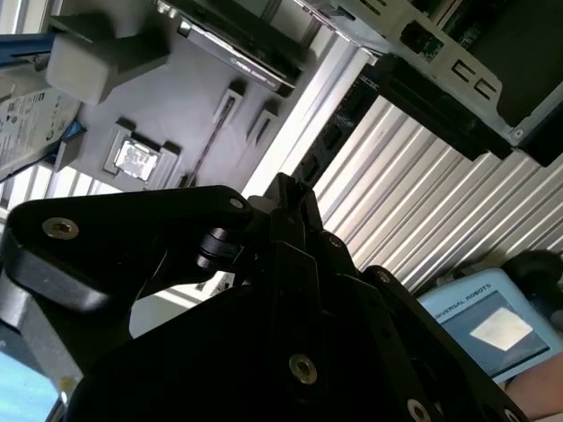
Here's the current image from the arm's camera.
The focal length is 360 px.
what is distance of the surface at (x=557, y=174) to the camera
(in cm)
About 38 cm
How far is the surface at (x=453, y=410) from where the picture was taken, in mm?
About 83 mm
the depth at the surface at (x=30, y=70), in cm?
About 23 cm
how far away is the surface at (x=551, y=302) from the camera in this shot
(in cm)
About 40 cm
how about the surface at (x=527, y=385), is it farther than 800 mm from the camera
No
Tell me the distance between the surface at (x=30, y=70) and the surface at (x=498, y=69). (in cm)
About 33 cm
